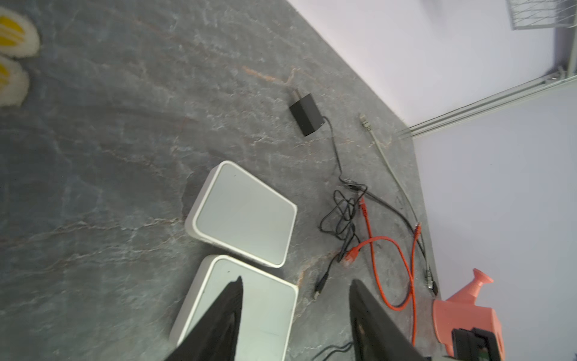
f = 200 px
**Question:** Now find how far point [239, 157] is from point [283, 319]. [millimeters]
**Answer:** 164 mm

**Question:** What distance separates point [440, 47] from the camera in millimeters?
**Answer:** 499 mm

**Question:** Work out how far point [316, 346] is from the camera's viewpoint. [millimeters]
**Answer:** 248 mm

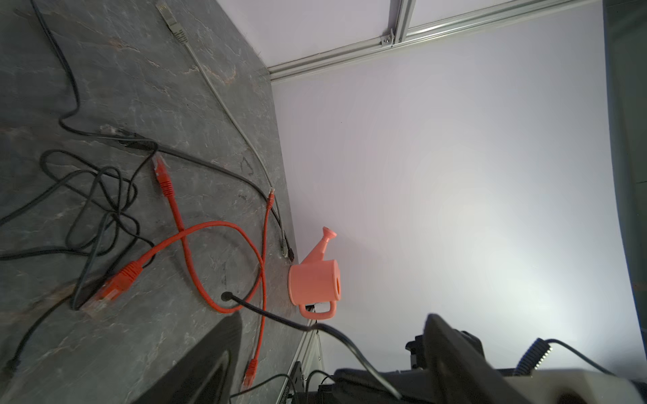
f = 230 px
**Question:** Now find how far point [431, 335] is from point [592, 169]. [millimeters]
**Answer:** 913 mm

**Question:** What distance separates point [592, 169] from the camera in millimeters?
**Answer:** 643 mm

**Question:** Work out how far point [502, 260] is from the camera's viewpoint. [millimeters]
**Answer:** 677 mm

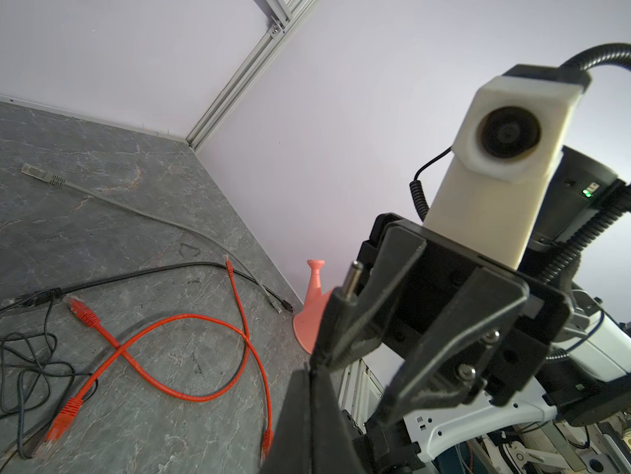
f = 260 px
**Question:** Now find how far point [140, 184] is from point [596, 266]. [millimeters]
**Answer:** 964 mm

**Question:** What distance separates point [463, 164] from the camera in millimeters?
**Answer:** 133 mm

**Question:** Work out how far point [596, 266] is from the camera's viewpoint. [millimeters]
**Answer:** 607 mm

